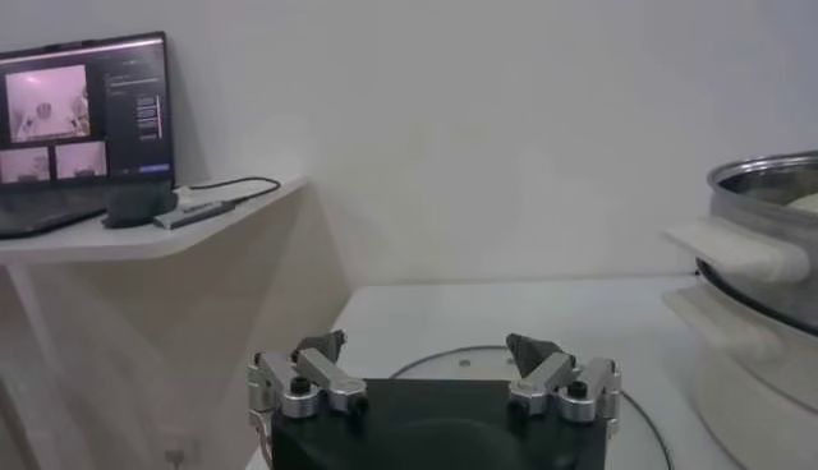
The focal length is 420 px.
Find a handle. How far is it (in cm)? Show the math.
Position in the image: (745, 340)
Opposite edges: (673, 291), (771, 358)
Size in pixels = √((771 - 673)² + (358 - 291)²) = 119 px
Real size ≈ 8.6 cm
Distance from the camera = focal length × real size / size in pixels = 420 × 8.6 / 119 = 30.4 cm
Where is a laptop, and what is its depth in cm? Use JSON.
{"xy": [86, 139], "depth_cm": 70.8}
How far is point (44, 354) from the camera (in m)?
0.94
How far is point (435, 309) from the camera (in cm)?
63.2
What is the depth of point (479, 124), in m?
0.65
